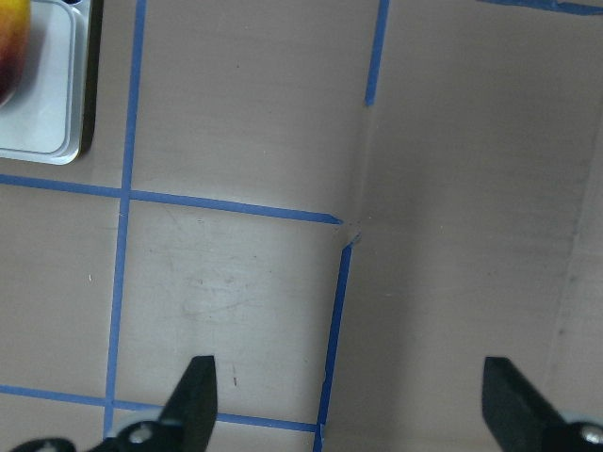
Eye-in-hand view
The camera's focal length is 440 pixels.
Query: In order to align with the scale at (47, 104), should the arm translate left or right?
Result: Left
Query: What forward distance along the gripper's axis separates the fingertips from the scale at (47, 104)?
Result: 28.2 centimetres
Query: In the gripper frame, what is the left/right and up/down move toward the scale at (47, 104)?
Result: Left by 26.9 centimetres, then up by 9.7 centimetres
